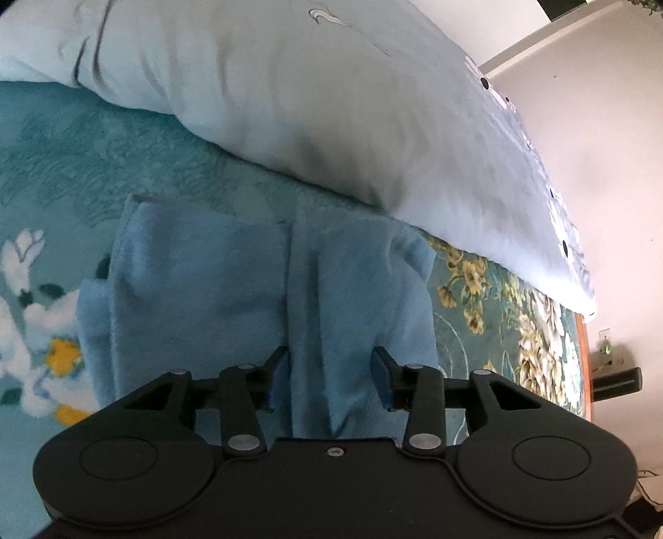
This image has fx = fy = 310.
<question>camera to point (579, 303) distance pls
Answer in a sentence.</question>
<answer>That's 63.7 centimetres.</answer>
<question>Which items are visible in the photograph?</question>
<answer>Folded cloth, bedding, black gripper, wall</answer>
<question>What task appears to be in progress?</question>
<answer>Folding or handling fabric</answer>
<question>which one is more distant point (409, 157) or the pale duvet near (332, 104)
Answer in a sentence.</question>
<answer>Point (409, 157) is farther.</answer>
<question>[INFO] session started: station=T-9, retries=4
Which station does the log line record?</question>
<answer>The log line records station T-9.</answer>
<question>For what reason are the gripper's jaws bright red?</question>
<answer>The gripper's jaws are not bright red; they are black.</answer>
